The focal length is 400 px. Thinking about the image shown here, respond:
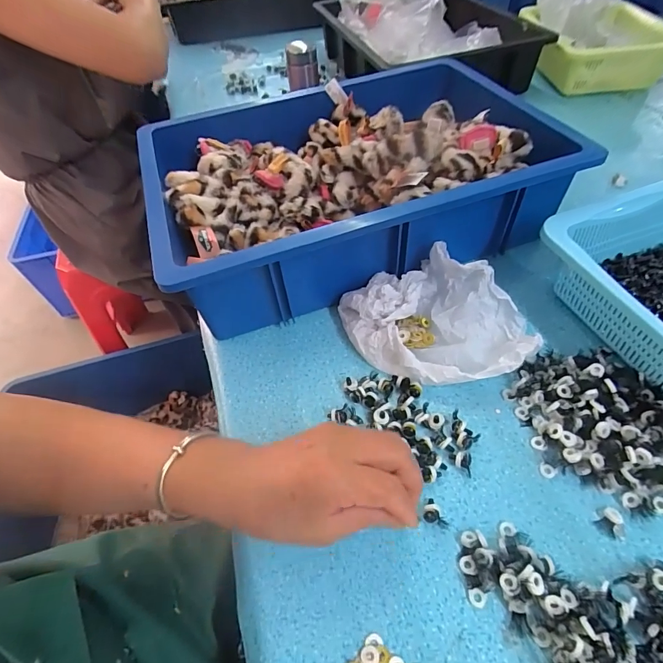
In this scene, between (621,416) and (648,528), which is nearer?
(648,528)

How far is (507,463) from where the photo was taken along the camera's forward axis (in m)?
0.330

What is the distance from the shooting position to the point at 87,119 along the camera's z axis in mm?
707

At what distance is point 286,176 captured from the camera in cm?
48.8

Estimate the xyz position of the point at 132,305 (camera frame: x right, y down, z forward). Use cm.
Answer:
(-69.5, -9.1, 140.8)

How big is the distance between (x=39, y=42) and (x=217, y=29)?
601 millimetres

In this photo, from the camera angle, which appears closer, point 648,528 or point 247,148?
point 648,528

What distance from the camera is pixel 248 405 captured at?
0.380 metres

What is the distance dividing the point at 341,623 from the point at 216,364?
0.250 m

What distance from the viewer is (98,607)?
32.6cm

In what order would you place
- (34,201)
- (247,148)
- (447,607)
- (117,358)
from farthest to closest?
(117,358) → (34,201) → (247,148) → (447,607)

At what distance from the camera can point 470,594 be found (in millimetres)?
276

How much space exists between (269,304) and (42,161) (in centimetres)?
58.5

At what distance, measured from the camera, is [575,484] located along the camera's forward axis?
31.6cm

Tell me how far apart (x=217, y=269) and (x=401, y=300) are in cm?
17.3

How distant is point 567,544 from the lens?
29.2 centimetres

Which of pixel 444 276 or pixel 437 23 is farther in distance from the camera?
pixel 437 23

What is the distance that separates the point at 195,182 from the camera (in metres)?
0.434

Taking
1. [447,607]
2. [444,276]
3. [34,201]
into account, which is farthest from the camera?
[34,201]

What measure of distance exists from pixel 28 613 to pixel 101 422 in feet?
0.428

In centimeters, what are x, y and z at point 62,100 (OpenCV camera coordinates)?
(-43.0, -36.9, 64.5)

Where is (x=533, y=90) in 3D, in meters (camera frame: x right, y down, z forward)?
(0.394, -0.469, 0.788)

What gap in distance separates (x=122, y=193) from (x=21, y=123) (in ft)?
0.589
